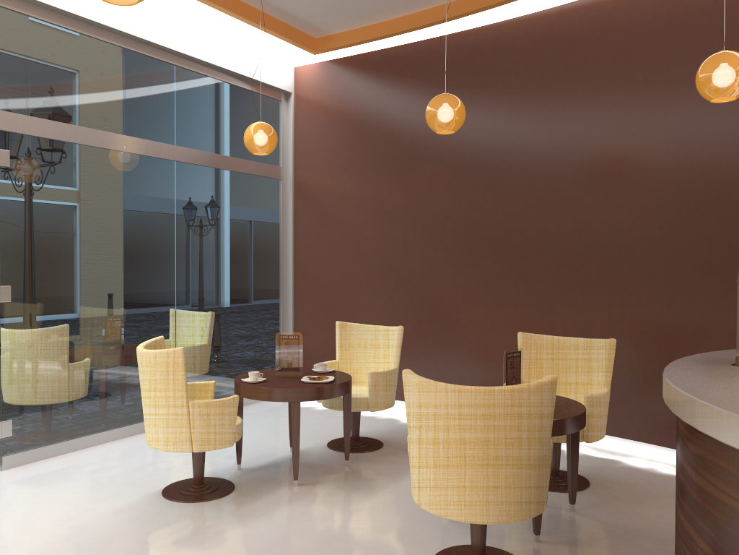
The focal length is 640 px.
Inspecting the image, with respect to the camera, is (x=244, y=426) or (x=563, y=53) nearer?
(x=563, y=53)

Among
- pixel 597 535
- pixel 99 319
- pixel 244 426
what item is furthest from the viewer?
pixel 244 426

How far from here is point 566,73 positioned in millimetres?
5583

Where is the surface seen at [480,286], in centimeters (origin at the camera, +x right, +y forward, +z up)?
(107, 615, -9)

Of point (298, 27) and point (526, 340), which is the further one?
point (298, 27)

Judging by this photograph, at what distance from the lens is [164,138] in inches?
234

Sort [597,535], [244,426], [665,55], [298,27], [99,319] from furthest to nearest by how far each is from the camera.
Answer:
[298,27] > [244,426] > [99,319] > [665,55] > [597,535]

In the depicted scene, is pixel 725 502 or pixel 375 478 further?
pixel 375 478

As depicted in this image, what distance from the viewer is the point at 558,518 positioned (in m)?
3.86

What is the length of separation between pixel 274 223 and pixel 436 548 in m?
4.59

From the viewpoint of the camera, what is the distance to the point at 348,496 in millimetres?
4207

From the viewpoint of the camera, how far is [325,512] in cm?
395

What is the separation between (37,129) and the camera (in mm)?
4907

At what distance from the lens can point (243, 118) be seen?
22.4 ft

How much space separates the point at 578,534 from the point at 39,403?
4.00 m

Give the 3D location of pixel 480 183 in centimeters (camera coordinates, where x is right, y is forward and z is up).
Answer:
(107, 614, 90)

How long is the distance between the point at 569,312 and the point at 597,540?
2.40 metres

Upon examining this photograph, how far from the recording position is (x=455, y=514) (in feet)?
9.63

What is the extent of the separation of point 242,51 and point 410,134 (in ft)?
6.42

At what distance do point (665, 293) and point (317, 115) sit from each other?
414cm

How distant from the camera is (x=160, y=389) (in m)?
3.97

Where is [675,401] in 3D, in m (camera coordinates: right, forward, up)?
(1.07, 2.24, -0.43)

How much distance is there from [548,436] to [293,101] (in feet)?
18.0
